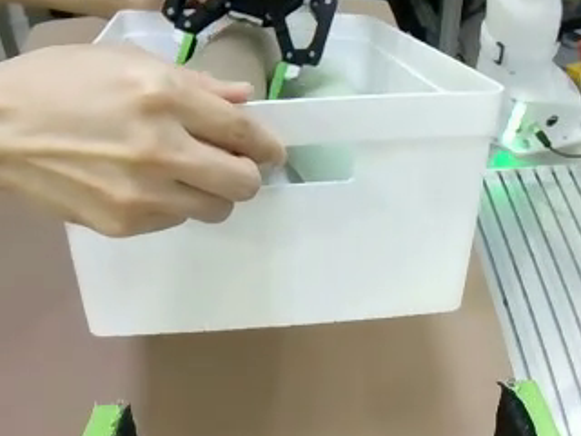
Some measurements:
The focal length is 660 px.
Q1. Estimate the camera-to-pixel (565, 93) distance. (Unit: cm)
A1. 97.1 cm.

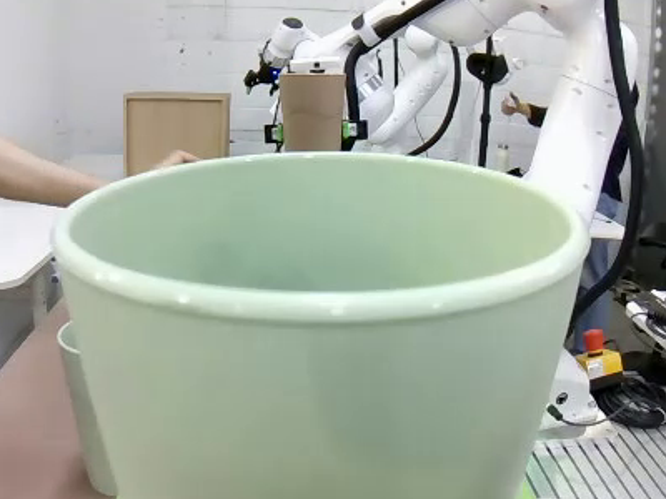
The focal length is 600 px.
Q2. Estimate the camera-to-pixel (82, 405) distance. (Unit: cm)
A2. 46.5 cm.

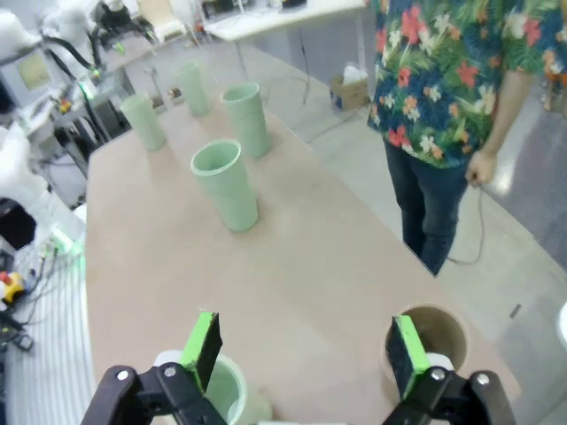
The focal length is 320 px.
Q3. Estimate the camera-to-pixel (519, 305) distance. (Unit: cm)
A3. 116.4 cm.

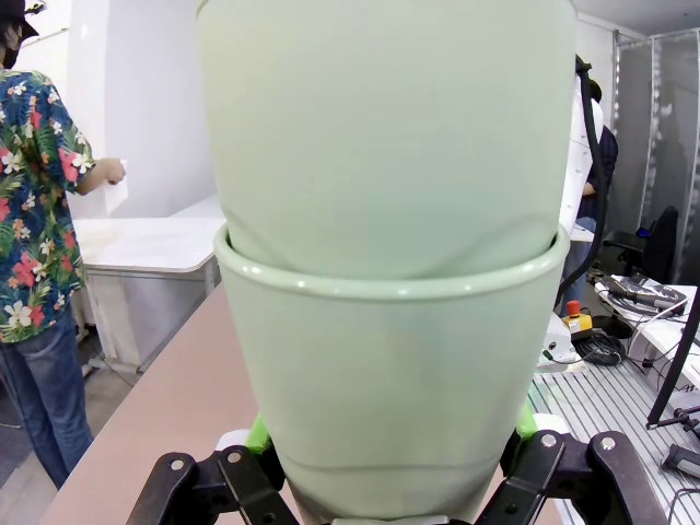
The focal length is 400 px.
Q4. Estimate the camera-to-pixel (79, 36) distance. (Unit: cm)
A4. 136.8 cm.

